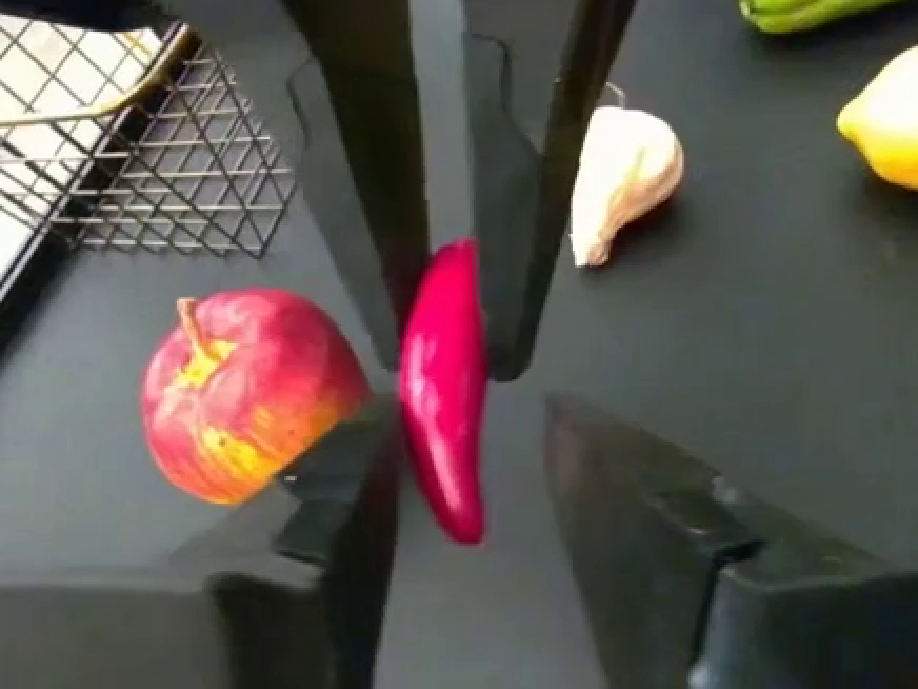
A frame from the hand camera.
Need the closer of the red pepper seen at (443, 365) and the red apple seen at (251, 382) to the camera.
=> the red pepper
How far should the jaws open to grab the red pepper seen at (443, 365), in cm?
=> about 1.3 cm
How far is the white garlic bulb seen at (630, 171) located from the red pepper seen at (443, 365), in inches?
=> about 7.7 in
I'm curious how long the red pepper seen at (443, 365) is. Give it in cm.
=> about 4.6 cm
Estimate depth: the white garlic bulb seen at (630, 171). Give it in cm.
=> about 26.8 cm
